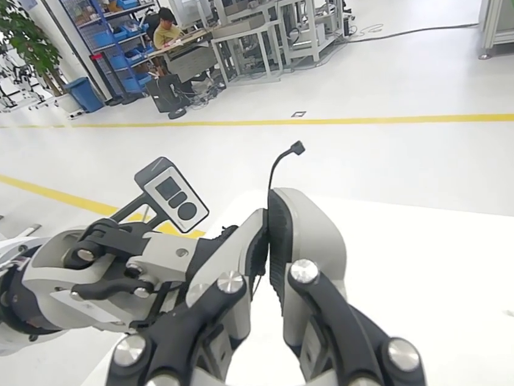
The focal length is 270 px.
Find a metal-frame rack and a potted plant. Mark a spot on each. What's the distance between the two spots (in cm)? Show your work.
Metal-frame rack: pixel (113, 37), depth ≈ 427.3 cm
Potted plant: pixel (5, 14), depth ≈ 402.3 cm
Gap in the image plane ≈ 146.7 cm
Depth gap = 427.3 − 402.3 = 25.0 cm
Distance = √(gap in the image plane² + depth gap²) = √(146.7² + 25.0²) = 148.8 cm
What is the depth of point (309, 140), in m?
2.211
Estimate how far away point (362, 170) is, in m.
1.742
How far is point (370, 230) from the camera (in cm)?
49.5
